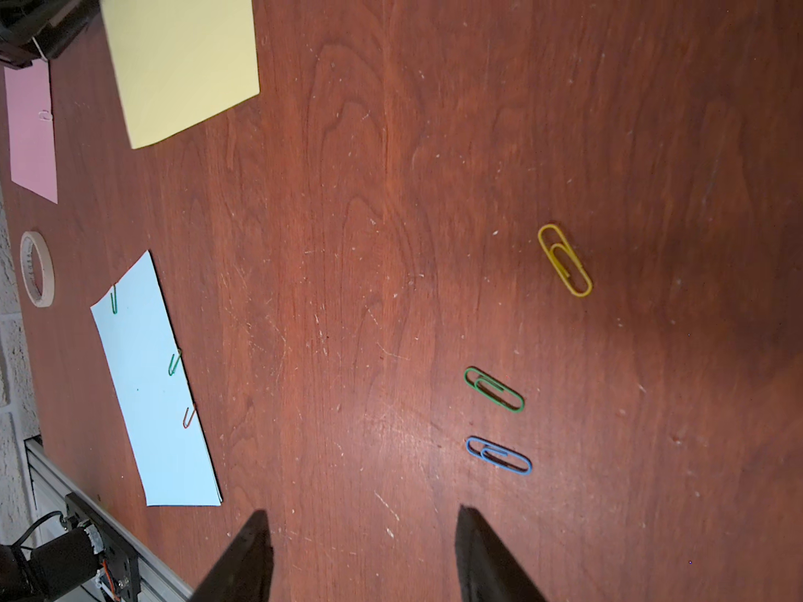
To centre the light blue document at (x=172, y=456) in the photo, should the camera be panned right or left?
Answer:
Left.
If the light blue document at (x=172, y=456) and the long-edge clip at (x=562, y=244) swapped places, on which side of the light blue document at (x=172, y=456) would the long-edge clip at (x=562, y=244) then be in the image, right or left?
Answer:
Left.
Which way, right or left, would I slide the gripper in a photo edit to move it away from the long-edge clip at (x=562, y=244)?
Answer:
Left.
